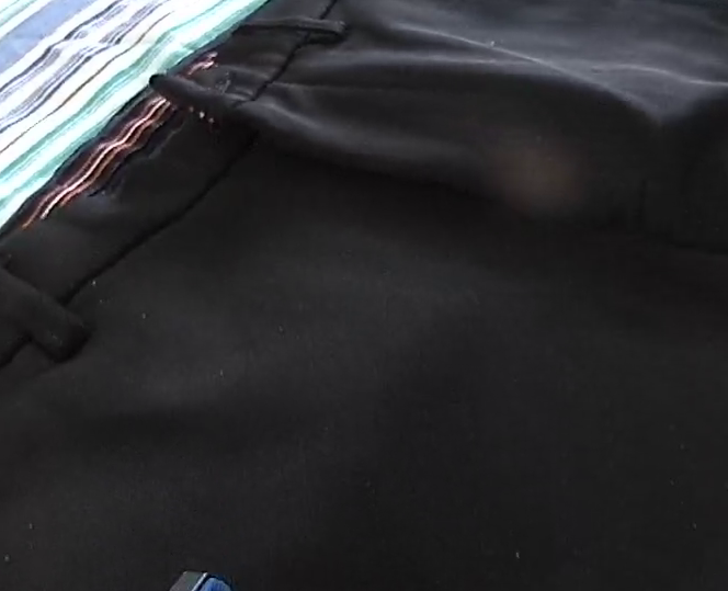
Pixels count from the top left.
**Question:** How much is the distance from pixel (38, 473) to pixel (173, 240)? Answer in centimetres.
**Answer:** ~7.7 centimetres

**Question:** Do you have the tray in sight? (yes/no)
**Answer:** No

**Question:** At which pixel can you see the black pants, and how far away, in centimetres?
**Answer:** (521, 376), 14.3 centimetres

